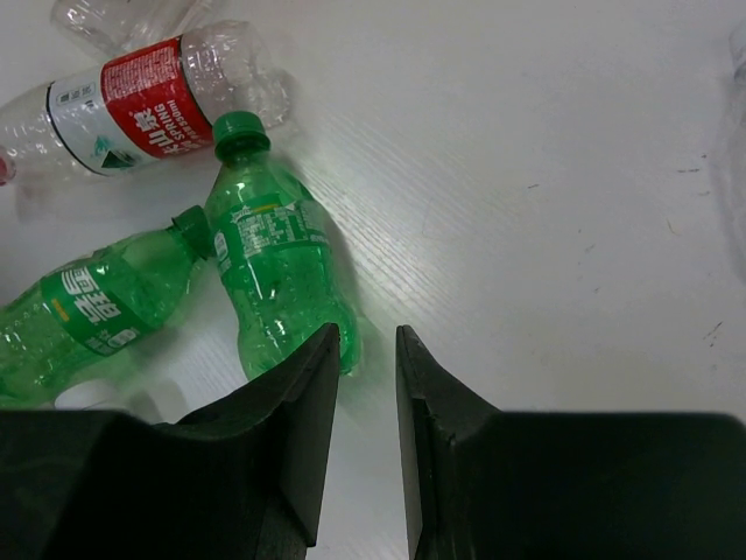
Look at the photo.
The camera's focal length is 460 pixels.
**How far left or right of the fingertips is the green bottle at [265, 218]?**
left 5.3 cm

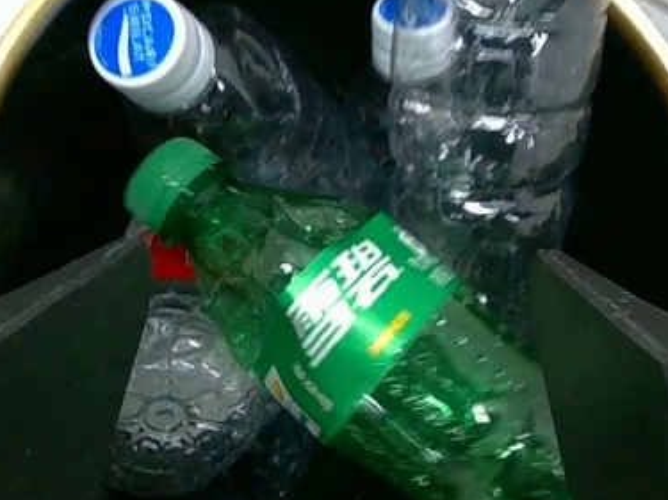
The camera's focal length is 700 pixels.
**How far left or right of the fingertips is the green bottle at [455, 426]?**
right 2.9 cm

